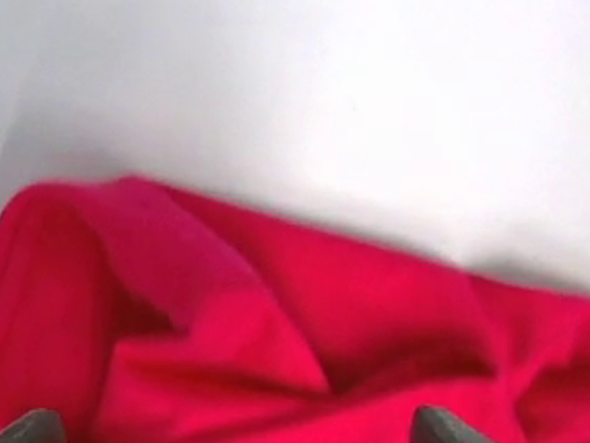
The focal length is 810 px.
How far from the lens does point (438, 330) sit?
262 millimetres

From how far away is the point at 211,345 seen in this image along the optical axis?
223 millimetres

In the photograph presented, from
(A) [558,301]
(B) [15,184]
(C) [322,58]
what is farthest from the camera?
(A) [558,301]

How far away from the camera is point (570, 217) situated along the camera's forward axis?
287mm

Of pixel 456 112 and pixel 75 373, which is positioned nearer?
pixel 75 373

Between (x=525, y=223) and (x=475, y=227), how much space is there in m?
0.02

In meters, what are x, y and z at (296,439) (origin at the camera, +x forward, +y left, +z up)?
(0.244, 0.000, -0.068)

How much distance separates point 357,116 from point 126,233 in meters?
0.08

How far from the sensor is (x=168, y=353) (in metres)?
0.23

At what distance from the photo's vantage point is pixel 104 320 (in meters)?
0.23

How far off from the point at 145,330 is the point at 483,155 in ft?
0.41

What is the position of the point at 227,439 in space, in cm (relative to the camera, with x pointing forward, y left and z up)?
(23.7, 2.0, -6.6)

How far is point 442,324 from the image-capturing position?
0.864 ft

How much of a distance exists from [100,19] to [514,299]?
159 millimetres

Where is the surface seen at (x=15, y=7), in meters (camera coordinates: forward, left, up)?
(0.224, 0.076, 0.058)

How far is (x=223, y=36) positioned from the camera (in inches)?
9.48

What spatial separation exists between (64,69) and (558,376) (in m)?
0.19

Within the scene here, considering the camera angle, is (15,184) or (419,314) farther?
(419,314)

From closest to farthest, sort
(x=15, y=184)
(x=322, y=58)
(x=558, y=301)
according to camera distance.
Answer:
1. (x=15, y=184)
2. (x=322, y=58)
3. (x=558, y=301)

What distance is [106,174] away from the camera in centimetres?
23.4

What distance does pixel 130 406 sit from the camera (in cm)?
22.8

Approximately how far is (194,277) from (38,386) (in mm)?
64

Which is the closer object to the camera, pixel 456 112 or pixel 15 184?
pixel 15 184
